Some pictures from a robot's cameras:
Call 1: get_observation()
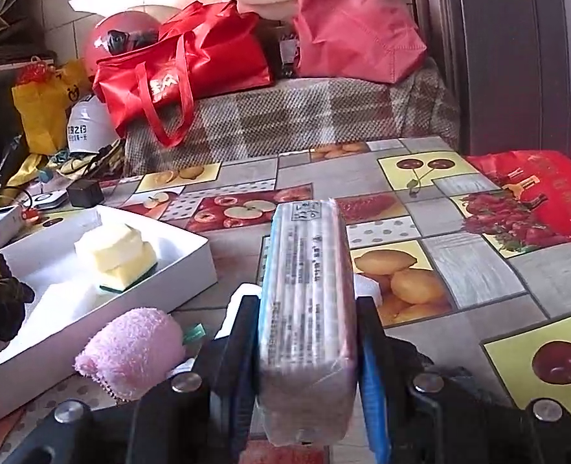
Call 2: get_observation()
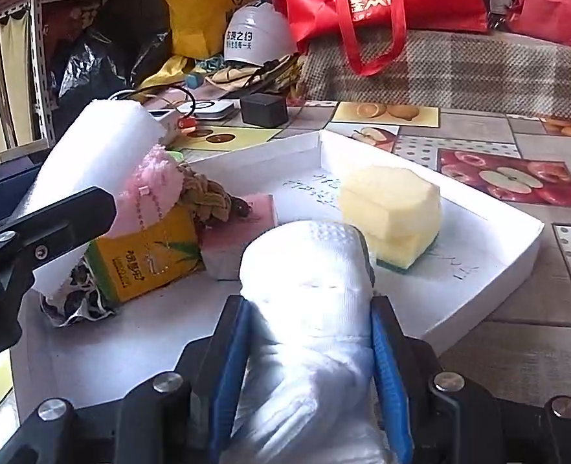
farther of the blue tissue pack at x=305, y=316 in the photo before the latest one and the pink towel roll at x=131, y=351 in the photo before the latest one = the pink towel roll
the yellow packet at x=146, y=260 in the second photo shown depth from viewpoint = 244mm
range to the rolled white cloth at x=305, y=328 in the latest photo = 108mm
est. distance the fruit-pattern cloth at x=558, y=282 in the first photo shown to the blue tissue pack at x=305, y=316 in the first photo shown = 253mm
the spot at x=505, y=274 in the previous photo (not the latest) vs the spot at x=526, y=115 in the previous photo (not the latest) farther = the spot at x=526, y=115 in the previous photo (not the latest)
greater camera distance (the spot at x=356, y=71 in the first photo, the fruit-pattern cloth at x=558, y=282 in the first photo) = the spot at x=356, y=71 in the first photo
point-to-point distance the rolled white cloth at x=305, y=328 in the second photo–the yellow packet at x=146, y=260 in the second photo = 165mm
